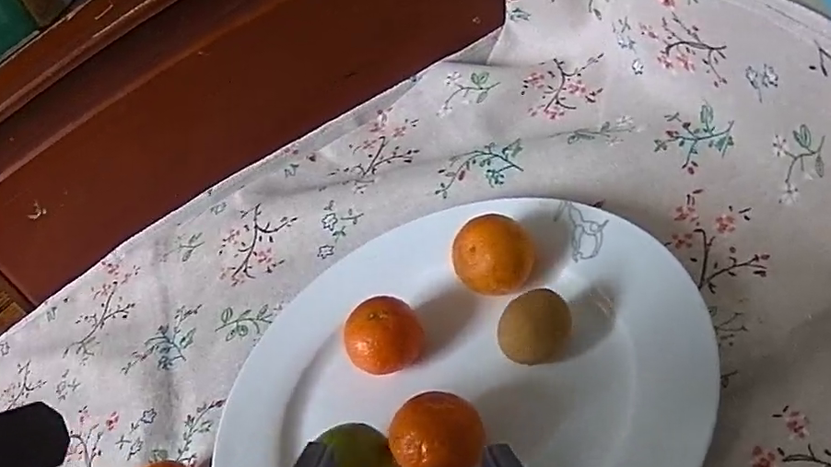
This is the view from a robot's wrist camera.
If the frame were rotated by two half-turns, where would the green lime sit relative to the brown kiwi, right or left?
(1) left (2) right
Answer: 1
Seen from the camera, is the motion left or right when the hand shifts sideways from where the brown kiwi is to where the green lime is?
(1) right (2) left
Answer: 2
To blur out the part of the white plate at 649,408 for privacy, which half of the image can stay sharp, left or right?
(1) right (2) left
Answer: 2
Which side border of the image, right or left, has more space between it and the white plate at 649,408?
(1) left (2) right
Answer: 1
